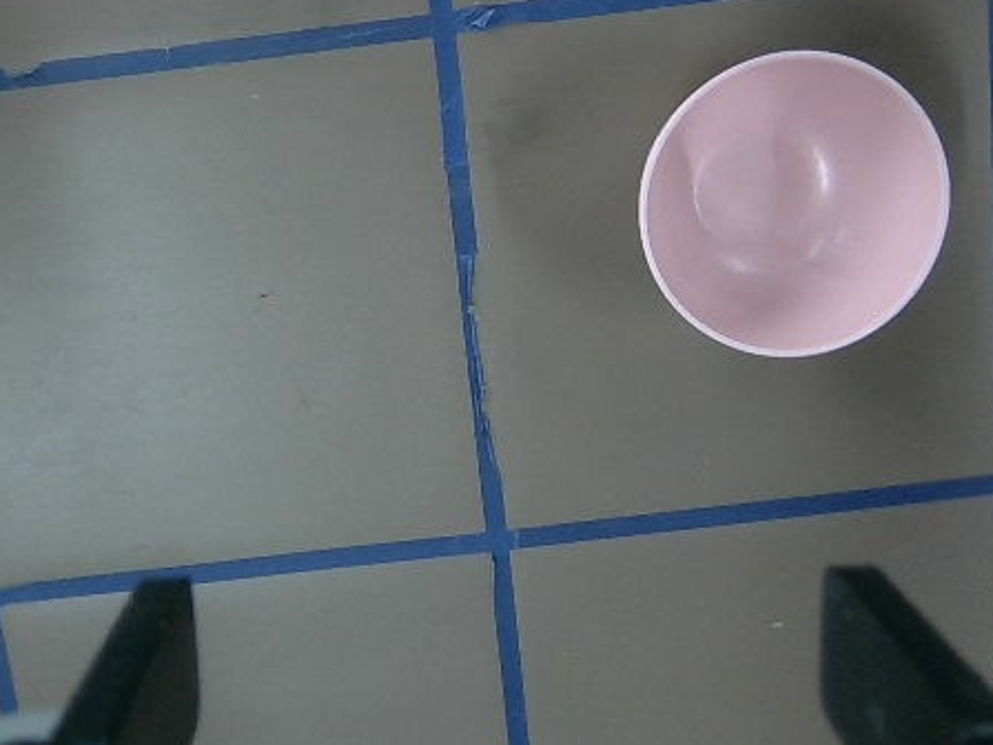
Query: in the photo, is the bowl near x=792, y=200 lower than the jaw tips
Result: No.
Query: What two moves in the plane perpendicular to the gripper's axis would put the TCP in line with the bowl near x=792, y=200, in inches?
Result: To center the bowl near x=792, y=200 on the tool axis, the gripper moves 5.7 inches to the right and 1.5 inches up.
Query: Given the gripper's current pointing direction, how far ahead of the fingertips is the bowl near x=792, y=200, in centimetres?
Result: Ignoring sideways offset, the bowl near x=792, y=200 is ahead of the fingertips along the gripper's axis by 29.2 centimetres.
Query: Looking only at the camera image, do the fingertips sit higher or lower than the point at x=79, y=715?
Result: In the camera image, the fingertips appear higher than the point at x=79, y=715.
